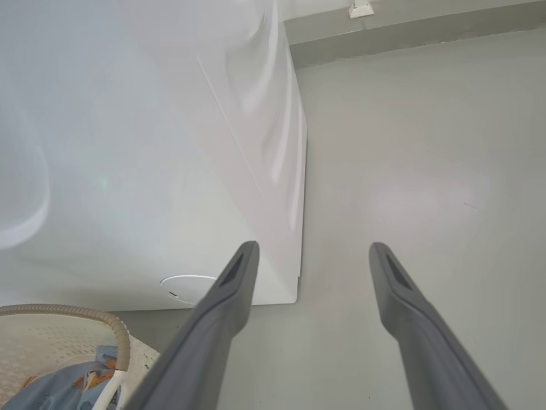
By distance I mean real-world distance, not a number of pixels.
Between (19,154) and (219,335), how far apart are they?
233 mm

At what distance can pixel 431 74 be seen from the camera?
0.643m

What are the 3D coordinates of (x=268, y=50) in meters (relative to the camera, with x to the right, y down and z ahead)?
(-0.006, -0.190, 0.343)

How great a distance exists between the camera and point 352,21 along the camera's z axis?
772 mm

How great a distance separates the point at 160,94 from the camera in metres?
0.140

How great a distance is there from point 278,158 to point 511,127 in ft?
1.573

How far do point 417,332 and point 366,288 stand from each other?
1.113ft

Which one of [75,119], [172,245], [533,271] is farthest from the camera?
[533,271]

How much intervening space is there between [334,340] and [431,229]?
22.2cm

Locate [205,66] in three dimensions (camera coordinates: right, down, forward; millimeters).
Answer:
(-43, -88, 180)

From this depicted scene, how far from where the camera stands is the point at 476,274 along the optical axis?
346mm

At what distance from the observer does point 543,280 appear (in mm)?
315

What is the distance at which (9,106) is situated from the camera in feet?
0.581

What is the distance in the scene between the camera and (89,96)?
5.67 inches

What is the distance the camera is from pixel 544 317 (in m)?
0.291

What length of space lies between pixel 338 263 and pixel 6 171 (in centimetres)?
37.7

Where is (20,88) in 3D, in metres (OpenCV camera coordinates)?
(-0.125, -0.058, 0.145)

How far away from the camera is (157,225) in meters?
0.238

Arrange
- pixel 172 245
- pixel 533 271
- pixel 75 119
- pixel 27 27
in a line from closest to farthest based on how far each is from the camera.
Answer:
pixel 27 27 < pixel 75 119 < pixel 172 245 < pixel 533 271

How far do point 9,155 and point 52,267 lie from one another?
0.172 m

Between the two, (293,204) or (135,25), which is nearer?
(135,25)

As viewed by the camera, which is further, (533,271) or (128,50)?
(533,271)

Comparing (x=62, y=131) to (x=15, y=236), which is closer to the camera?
(x=62, y=131)
